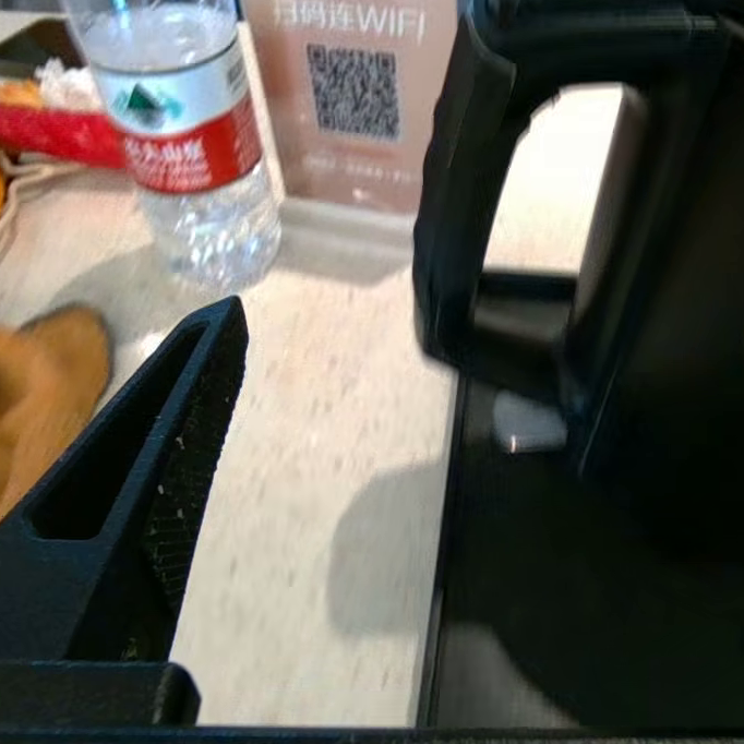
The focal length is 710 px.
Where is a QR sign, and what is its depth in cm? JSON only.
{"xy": [349, 71], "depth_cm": 33.6}
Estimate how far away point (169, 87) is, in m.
0.281
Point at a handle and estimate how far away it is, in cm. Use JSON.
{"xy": [573, 20], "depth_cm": 15.2}
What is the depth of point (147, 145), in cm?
29.8
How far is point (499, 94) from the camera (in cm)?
16.1
